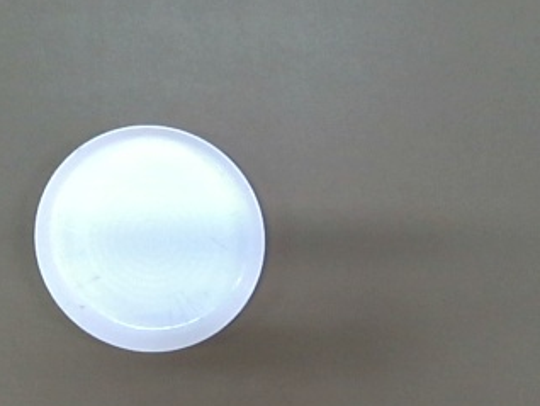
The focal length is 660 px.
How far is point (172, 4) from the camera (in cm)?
50.5
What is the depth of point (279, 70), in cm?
51.4
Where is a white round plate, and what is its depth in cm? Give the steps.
Position in the image: (150, 230)
Opposite edges: (34, 238), (264, 238)
Size in pixels = 264 - 34 = 230 px
Physical size ≈ 18.5 cm
Depth = focal length × physical size / size in pixels = 660 × 18.5 / 230 = 53.1 cm
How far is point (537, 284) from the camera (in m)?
0.547
